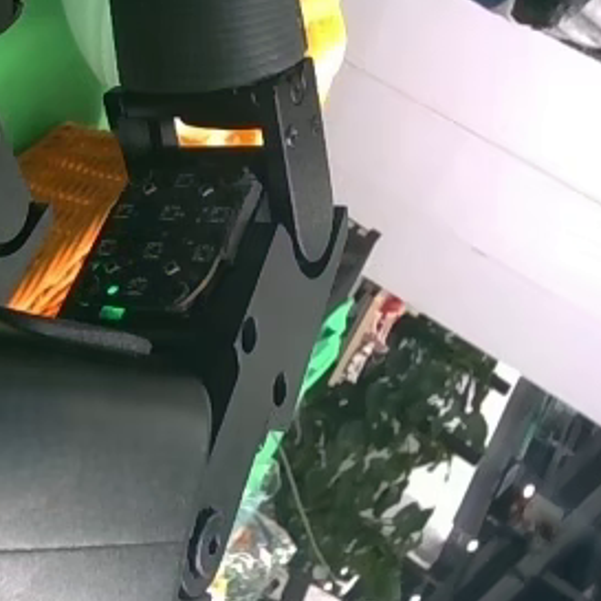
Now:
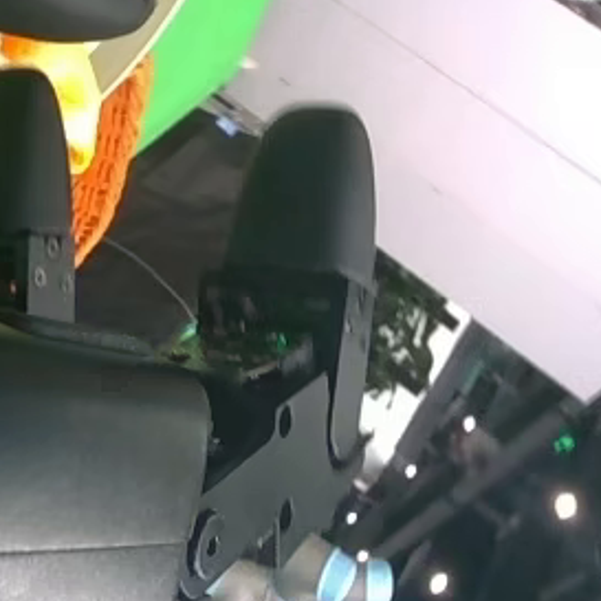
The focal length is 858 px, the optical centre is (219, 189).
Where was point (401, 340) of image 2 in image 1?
[453, 408]
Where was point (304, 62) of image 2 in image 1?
[333, 134]
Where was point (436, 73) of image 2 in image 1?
[467, 134]
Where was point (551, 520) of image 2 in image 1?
out of view
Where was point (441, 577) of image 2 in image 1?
out of view
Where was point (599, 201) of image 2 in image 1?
out of view
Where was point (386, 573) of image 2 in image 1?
out of view
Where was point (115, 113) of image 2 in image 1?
hidden
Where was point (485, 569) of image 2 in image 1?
out of view
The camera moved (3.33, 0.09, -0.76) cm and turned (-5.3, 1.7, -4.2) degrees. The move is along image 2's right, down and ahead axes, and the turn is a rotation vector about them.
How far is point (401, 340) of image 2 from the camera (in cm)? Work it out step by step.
Same point in image 1: (453, 408)
Lens distortion: small
With the camera's turn undone = (453, 408) rotated by (5.3, -1.7, 4.2) degrees = (408, 339)
Disparity in x = 408 - 401 = 7 px, too small to triangulate
Depth ≈ 428.6 cm
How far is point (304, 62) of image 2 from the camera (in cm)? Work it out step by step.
Same point in image 1: (333, 134)
Lens distortion: small
With the camera's turn undone = (333, 134) rotated by (5.3, -1.7, 4.2) degrees = (315, 62)
Disparity in x = 315 - 304 = 11 px
Pixels from centre = 315 - 219 = 96 px
Depth = (focal length × move right - pixels from centre × move ahead) / disparity = (858 × 3.33 - 96 × (-0.76)) / 11 = (2857.14 - (-72.96)) / 11 = 2930.1 / 11 = 266.4 cm
